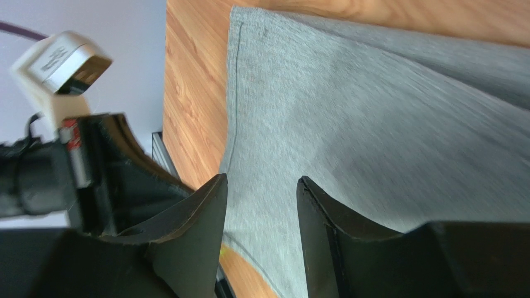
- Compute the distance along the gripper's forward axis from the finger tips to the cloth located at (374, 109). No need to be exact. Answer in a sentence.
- For the fingertips to be even with the cloth located at (374, 109), the arm must advance 1 in.
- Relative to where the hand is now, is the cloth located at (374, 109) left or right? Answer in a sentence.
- The lateral correction needed for the cloth located at (374, 109) is to the right.
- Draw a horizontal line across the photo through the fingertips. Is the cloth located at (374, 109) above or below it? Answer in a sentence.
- The cloth located at (374, 109) appears above the fingertips in the photo.
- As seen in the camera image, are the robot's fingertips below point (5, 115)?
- Yes.
